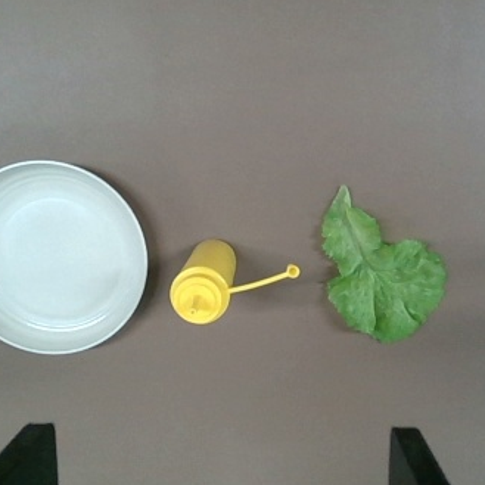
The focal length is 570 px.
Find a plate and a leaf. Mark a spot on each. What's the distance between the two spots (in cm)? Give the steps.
Plate: at (47, 252), depth ≈ 58.6 cm
Leaf: at (388, 286), depth ≈ 58.6 cm
Gap across the image ≈ 35.2 cm
Depth gap = 58.6 - 58.6 = 0.0 cm
Distance = √(gap across the image² + depth gap²) = √(35.2² + 0.0²) = 35.2 cm
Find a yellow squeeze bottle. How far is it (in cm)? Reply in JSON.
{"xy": [201, 289], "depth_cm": 44.5}
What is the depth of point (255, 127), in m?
0.572
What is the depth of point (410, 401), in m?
0.627
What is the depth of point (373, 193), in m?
0.587
